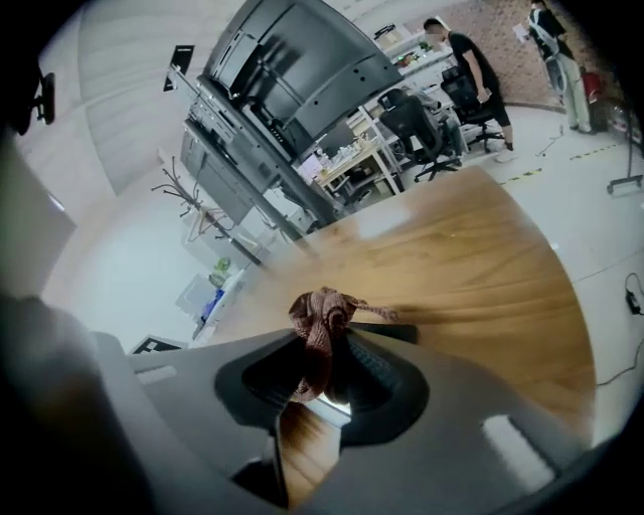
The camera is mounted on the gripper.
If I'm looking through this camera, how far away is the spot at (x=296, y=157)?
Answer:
0.507 m
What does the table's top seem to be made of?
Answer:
Wood
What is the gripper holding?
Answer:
A reddish-brown knitted cloth
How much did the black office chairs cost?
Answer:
Can't tell from the photo
